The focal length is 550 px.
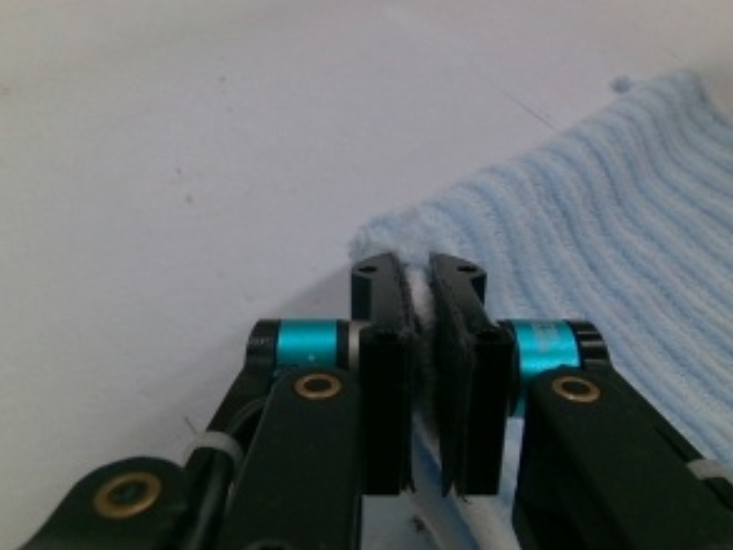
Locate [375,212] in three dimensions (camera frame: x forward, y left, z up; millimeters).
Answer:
(179, -3, 21)

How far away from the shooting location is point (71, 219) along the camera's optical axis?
0.488 ft

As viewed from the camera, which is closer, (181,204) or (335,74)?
(181,204)

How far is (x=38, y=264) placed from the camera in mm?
138

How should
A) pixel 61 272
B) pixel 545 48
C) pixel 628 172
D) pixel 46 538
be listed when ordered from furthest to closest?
1. pixel 545 48
2. pixel 628 172
3. pixel 61 272
4. pixel 46 538

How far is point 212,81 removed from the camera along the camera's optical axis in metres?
0.200

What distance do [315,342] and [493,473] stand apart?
34 millimetres

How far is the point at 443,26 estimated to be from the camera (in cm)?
27.4

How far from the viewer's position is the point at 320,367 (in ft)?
0.245

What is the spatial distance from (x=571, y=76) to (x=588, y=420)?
255 mm

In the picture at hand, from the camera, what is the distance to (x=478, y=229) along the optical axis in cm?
17.2

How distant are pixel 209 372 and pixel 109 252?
0.149 feet

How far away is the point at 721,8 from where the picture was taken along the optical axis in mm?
391

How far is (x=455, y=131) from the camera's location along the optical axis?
219mm

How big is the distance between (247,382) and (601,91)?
0.260 metres

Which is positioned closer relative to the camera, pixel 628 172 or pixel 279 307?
pixel 279 307

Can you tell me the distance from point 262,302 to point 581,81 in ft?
0.711

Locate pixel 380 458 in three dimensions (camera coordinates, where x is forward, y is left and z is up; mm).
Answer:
(82, -2, -28)

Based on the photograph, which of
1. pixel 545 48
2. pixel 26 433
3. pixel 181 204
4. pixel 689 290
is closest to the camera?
pixel 26 433

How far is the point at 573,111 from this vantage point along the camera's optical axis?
25.5 centimetres

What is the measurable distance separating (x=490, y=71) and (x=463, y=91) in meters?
0.030

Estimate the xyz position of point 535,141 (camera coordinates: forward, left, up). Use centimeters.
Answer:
(22.9, -7.1, 5.6)
